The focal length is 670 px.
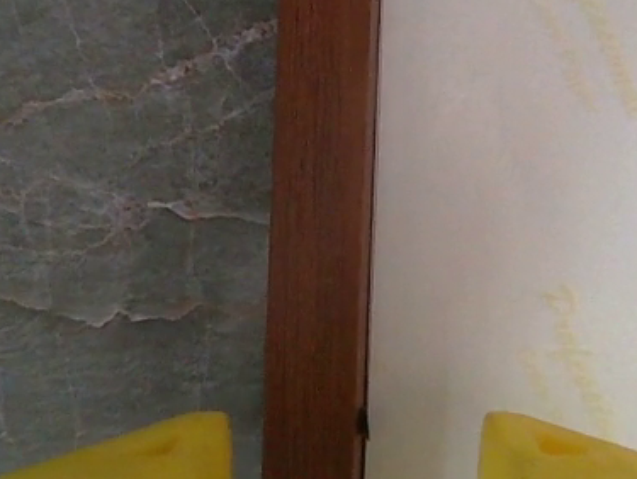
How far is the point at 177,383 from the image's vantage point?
12.8 cm

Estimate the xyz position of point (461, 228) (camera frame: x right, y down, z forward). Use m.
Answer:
(0.025, -0.002, 0.113)

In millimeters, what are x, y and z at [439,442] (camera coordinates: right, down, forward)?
(21, 35, 117)

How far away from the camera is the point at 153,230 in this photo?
0.417ft

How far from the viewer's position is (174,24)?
0.123m

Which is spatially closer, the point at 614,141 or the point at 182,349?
the point at 614,141

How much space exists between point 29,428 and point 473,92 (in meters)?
0.107

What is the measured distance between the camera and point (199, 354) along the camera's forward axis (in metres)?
0.127

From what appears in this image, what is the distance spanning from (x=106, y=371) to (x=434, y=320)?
0.064 metres

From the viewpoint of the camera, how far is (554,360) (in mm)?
111

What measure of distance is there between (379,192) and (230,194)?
0.091ft

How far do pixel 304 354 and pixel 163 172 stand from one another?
0.145 ft

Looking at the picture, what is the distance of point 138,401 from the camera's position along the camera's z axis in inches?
5.12

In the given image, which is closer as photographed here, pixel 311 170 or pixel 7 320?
pixel 311 170

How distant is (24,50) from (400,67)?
7.4cm

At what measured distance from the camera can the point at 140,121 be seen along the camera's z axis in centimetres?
12.6

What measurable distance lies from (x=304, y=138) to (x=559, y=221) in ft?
0.147

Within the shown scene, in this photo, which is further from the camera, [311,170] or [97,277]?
[97,277]

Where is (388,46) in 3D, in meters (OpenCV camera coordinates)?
(0.012, -0.034, 0.114)

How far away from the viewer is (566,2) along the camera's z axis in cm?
10.7

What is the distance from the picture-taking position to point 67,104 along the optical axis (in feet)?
0.424
